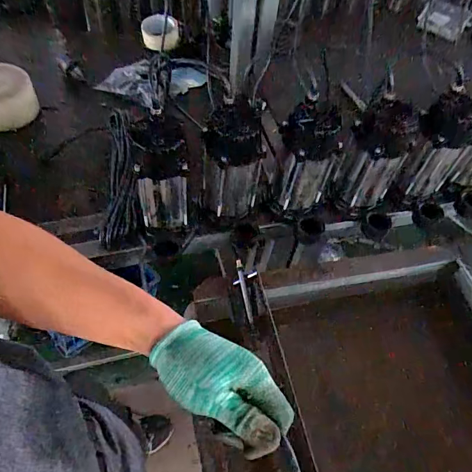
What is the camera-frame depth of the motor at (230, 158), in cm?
71.3
